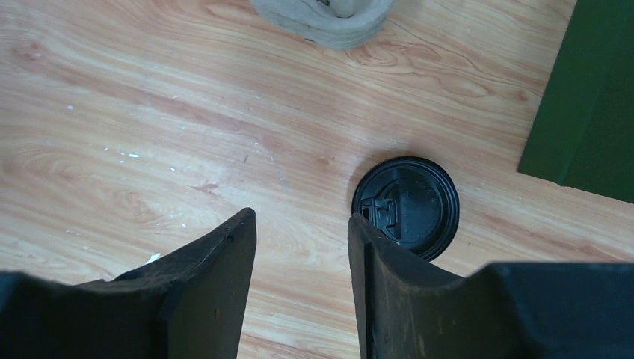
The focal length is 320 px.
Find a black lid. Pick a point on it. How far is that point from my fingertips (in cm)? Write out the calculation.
Where the fingertips would meet: pixel (300, 216), depth ~ 14.9 cm
Black lid: pixel (406, 194), depth ~ 27.9 cm
Forward = object depth - fingertip depth = 27.9 - 14.9 = 13.0 cm
Right of the fingertips ~ 8.6 cm
Down from the fingertips ~ -0.3 cm
Total distance = sqrt(forward**2 + right**2 + down**2) = sqrt(13.0**2 + 8.6**2 + (-0.3)**2) = 15.6 cm
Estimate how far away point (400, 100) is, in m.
0.283
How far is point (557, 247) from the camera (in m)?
0.303
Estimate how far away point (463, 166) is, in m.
0.292
